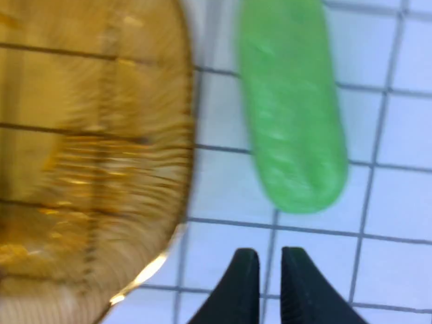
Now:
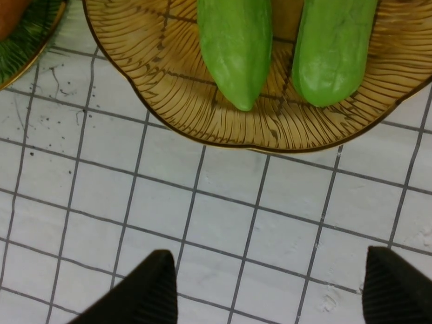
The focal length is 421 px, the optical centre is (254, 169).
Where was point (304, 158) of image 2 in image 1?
out of view
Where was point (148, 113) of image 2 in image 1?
out of view
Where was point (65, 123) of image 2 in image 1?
out of view
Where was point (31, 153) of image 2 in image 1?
out of view
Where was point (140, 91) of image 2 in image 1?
out of view
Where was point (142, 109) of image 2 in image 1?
out of view
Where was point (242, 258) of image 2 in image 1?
out of view
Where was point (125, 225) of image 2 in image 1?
out of view
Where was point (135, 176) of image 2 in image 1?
out of view
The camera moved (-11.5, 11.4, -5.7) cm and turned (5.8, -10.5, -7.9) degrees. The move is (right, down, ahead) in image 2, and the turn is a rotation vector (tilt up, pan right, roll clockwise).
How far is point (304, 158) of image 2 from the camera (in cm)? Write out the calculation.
Same point in image 1: out of view, so can't triangulate
Depth by eye ≈ 30.0 cm
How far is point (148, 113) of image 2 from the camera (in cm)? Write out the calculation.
Same point in image 1: out of view, so can't triangulate
Depth by eye ≈ 31.7 cm
